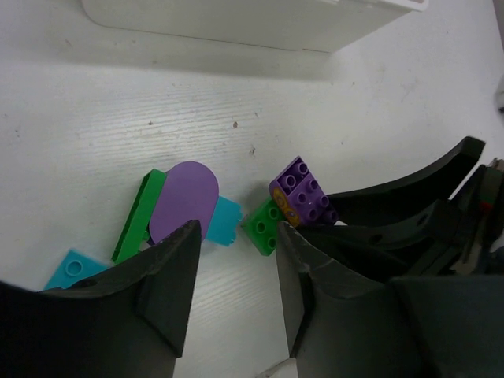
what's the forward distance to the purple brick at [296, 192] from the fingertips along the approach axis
2.5 inches.
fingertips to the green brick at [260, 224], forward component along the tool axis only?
The green brick at [260, 224]: 1.9 inches.
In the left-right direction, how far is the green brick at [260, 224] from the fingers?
Close to 0.4 inches right.
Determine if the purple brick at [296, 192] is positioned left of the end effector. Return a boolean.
False
